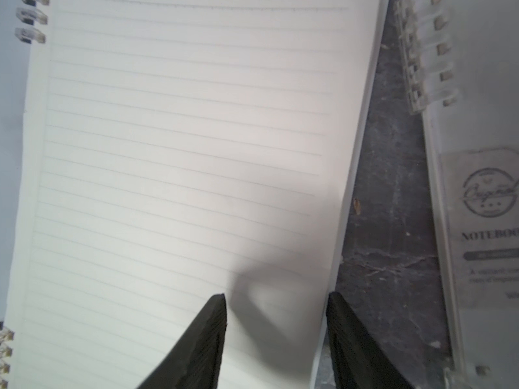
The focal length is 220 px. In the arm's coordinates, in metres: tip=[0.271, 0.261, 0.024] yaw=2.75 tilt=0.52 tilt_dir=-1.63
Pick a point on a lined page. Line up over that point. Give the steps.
Lined page: pixel (195, 111)
Spot straight below the gripper: (282, 298)
Error right in the image ≈ -0.045 m
Error up in the image ≈ 0.088 m
Image right, in the arm's axes = (cos(yaw), sin(yaw)) = (cos(2.75), sin(2.75)) = (-0.924, 0.382)
Image up, in the arm's axes = (-sin(yaw), cos(yaw)) = (-0.382, -0.924)
Move = error right × image right + error up × image up = -0.045 × (-0.924, 0.382) + 0.088 × (-0.382, -0.924) = (0.008, -0.099) m
Goal = tip + move = (0.271, 0.261) + (0.008, -0.099) = (0.279, 0.162) m
Length of the move = √(0.008² + (-0.099)²) = 0.099 m
Already lined up (within 0.02 m)? 0.099 ≥ 0.02, so no
